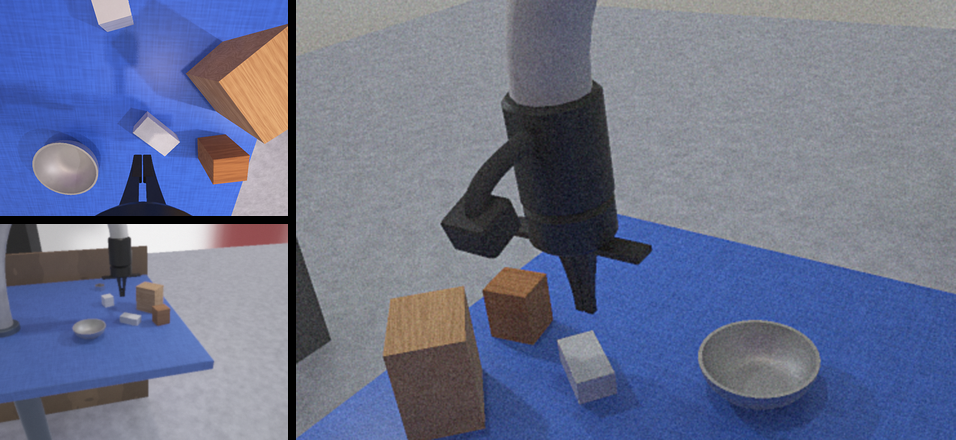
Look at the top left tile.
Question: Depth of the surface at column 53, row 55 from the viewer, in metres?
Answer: Around 0.184 metres.

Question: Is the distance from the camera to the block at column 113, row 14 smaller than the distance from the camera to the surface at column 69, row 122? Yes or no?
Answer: Yes.

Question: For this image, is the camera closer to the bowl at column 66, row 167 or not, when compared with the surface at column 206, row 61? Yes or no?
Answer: No.

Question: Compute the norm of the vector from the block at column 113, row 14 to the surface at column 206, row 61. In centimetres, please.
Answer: Around 11.8 centimetres.

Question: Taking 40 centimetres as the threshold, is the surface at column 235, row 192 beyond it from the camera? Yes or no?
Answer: No.

